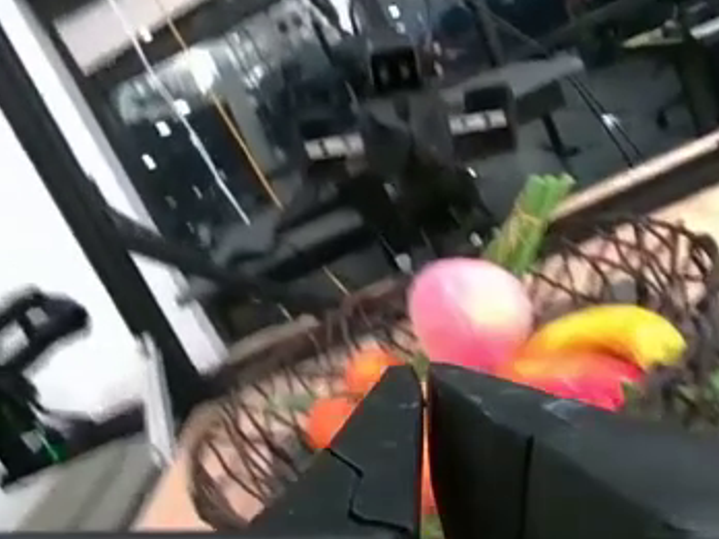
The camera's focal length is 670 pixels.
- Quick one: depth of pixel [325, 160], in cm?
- It's about 59.2 centimeters away.
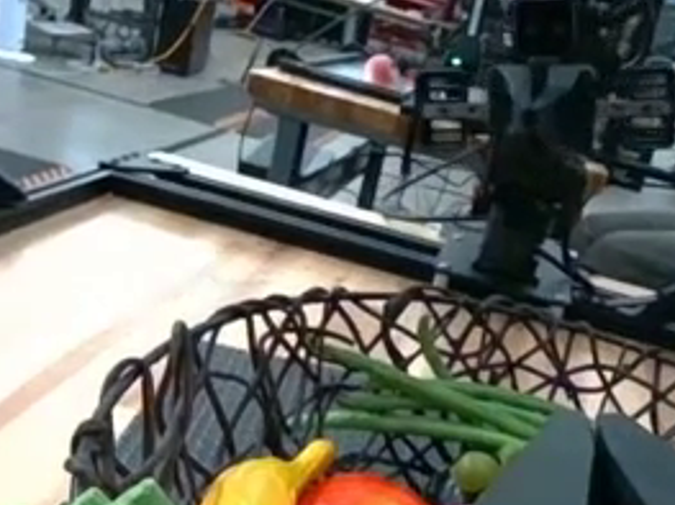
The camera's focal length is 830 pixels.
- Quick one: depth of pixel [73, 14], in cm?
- It's about 565.7 centimeters away.
